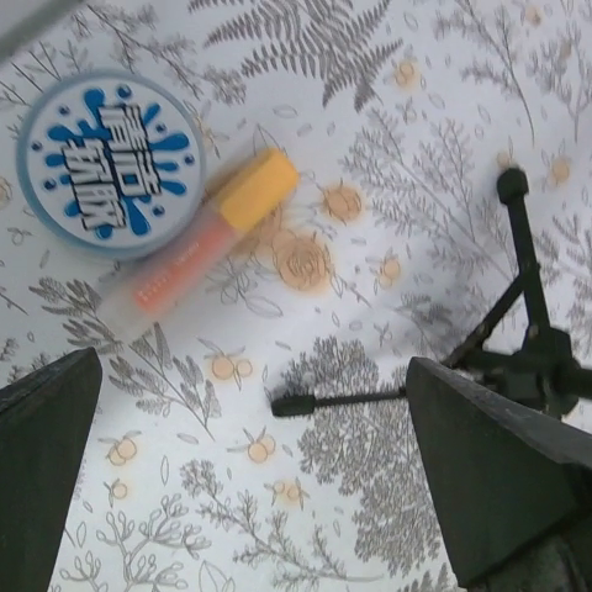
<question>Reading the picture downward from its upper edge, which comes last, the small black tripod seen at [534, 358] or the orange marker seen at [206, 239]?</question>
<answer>The small black tripod.</answer>
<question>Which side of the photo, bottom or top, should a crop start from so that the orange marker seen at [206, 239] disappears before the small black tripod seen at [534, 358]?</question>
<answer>Top.</answer>
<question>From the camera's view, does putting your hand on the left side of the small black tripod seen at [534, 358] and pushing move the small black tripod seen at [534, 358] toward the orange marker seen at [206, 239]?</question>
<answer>No.</answer>
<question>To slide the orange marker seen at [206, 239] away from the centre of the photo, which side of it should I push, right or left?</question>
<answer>Right.</answer>
